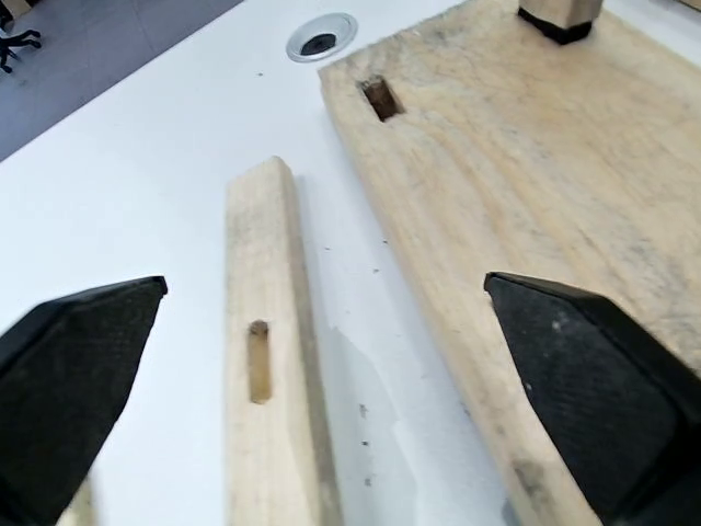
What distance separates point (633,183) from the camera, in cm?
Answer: 14 cm
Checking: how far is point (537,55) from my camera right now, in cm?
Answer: 19 cm
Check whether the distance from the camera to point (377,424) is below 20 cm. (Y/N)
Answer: Y
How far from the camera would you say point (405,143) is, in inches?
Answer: 7 in
